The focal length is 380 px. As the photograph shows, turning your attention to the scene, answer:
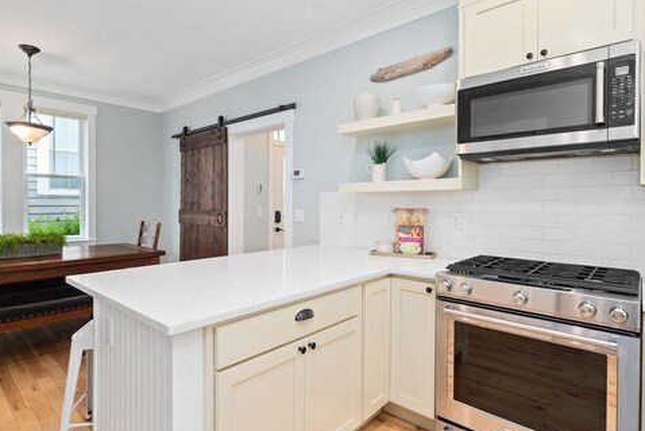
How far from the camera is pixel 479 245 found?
2385 millimetres

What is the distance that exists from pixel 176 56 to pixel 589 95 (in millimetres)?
3312

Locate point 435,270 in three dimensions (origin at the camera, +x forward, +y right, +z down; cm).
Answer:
(206, 59, 29)

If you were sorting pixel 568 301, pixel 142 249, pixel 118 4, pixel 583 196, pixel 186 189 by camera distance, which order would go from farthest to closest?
pixel 186 189, pixel 142 249, pixel 118 4, pixel 583 196, pixel 568 301

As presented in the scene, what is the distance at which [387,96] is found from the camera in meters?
2.83

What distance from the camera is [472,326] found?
181 cm

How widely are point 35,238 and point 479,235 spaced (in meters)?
3.48

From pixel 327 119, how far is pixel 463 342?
2.06 meters

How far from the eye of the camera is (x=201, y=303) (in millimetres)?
1314

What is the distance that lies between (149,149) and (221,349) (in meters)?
4.58

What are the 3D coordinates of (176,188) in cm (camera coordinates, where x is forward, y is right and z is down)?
(501, -196, -36)

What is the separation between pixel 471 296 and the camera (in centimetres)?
178

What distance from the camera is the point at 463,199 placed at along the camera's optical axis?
8.06ft

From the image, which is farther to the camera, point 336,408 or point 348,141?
point 348,141

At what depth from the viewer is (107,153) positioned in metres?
4.74

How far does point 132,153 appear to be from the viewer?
4966 mm

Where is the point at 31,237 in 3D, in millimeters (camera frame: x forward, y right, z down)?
(3139, -2474, 182)

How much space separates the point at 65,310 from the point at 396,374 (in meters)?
2.61

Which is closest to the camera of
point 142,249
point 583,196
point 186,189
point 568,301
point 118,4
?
point 568,301

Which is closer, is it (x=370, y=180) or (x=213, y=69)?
(x=370, y=180)

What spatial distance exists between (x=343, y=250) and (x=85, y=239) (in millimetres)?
3515

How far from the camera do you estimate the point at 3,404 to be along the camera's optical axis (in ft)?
7.41
